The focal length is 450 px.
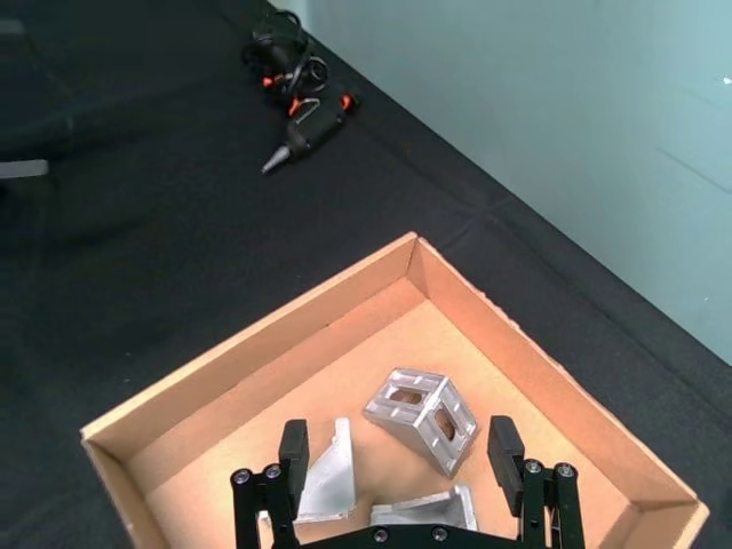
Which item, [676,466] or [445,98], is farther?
[445,98]

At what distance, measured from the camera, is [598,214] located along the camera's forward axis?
0.62 metres

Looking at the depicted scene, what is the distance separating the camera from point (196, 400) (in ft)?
0.76

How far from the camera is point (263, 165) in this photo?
354 millimetres

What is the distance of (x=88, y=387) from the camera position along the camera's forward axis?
24.0 centimetres

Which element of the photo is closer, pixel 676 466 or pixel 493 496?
pixel 493 496

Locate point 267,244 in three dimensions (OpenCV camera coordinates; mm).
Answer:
(-68, -21, 311)

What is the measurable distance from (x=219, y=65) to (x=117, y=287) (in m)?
0.25

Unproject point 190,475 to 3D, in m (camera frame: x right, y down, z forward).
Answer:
(-0.086, 0.099, 0.221)

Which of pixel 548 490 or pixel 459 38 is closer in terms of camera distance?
pixel 548 490

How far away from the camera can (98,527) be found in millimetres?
205

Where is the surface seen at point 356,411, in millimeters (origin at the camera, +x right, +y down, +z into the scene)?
(-5, 75, 249)

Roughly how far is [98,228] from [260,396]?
0.16 meters

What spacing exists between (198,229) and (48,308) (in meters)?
0.10

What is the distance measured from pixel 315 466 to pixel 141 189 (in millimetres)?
239

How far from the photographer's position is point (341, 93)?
0.39 meters

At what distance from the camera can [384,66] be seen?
82.4 centimetres

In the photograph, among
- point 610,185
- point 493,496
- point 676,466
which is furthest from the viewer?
point 610,185

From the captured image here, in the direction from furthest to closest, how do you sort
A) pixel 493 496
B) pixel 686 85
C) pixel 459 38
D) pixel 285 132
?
pixel 459 38 > pixel 686 85 > pixel 285 132 > pixel 493 496

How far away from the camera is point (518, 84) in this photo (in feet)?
2.05

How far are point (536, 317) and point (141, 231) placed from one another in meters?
0.27

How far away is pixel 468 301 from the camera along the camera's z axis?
268 mm

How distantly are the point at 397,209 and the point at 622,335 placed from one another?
0.18 metres
